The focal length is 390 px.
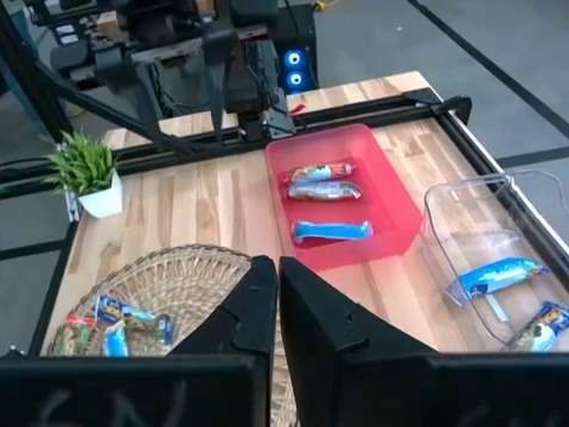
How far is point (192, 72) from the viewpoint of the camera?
2.59 metres

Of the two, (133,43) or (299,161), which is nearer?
(133,43)

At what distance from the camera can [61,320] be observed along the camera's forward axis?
55.5 cm

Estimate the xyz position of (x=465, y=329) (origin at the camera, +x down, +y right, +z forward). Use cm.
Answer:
(14.4, 22.3, 50.2)

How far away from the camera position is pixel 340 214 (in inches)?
25.59

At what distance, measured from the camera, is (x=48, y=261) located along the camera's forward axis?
1.69m

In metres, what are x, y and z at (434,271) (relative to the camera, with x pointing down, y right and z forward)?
(0.080, 0.208, 0.562)

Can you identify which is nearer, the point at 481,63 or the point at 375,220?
the point at 375,220

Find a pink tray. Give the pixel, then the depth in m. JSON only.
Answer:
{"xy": [350, 202], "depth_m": 0.667}

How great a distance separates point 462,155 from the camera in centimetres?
72.0

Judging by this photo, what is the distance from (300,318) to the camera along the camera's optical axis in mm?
82

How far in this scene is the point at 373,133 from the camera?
2.603ft

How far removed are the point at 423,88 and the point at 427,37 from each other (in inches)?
94.87

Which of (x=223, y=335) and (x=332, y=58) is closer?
(x=223, y=335)

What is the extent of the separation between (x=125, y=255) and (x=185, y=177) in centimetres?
20.4

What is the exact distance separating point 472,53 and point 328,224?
2.61 meters

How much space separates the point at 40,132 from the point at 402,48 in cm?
260.2

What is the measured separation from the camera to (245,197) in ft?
2.30
